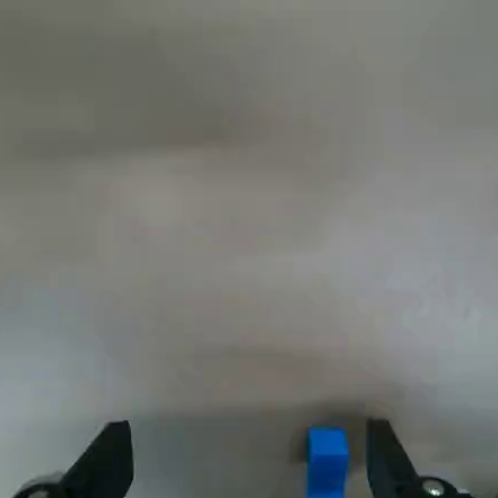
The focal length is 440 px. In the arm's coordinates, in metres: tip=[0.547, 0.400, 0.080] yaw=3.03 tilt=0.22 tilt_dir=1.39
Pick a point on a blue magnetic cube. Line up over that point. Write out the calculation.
Blue magnetic cube: pixel (326, 443)
Where the gripper would land: (262, 332)
Offset right in the picture ≈ 0.033 m
Offset up in the picture ≈ -0.055 m
Picture right, in the arm's axes = (cos(yaw), sin(yaw)) = (cos(3.03), sin(3.03)) = (-0.994, 0.111)
Picture up, in the arm's axes = (-sin(yaw), cos(yaw)) = (-0.111, -0.994)
Move = offset right × picture right + offset up × picture up = 0.033 × (-0.994, 0.111) + (-0.055) × (-0.111, -0.994) = (-0.027, 0.058) m
Goal = tip + move = (0.547, 0.400) + (-0.027, 0.058) = (0.520, 0.458) m
Distance to move = √((-0.027)² + 0.058²) = 0.064 m
Lined up already (within 0.02 m)? 0.064 ≥ 0.02, so no
